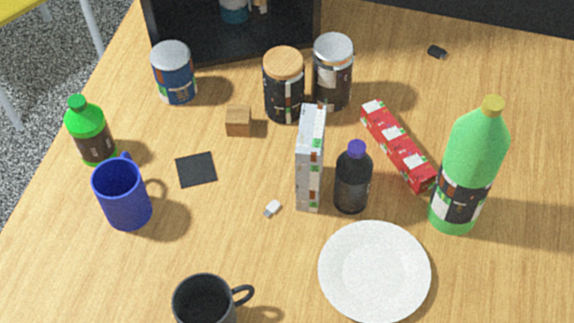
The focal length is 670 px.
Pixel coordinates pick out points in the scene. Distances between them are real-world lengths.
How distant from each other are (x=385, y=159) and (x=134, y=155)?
463mm

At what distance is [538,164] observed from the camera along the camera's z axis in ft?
4.026

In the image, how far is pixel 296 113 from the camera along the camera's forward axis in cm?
126.2

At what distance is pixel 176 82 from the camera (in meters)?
1.255

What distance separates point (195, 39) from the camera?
139.0cm

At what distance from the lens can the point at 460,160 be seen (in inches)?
38.49

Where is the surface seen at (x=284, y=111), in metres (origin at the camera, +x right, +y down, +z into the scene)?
(-0.005, -0.093, 1.247)

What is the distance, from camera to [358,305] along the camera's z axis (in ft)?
3.505

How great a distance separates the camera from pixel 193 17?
1.427 meters

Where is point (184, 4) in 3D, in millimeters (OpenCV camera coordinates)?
(-217, -335, 1445)

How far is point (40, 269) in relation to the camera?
1.125 meters

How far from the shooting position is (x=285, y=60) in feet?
3.895

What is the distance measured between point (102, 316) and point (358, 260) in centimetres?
42.0

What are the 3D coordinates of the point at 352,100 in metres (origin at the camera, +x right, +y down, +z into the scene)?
(0.129, -0.121, 1.318)

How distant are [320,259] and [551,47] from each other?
708mm

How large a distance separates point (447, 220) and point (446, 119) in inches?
10.07
